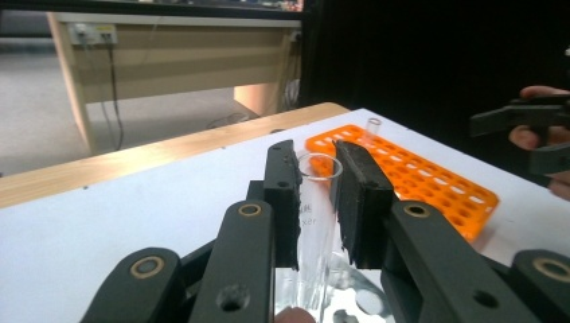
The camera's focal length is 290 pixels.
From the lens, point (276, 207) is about 0.081 meters away.
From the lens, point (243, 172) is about 0.433 meters away.
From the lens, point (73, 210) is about 0.329 meters away.
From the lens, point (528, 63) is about 0.897 meters away.
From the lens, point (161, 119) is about 1.976 meters away.
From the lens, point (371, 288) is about 0.206 meters away.
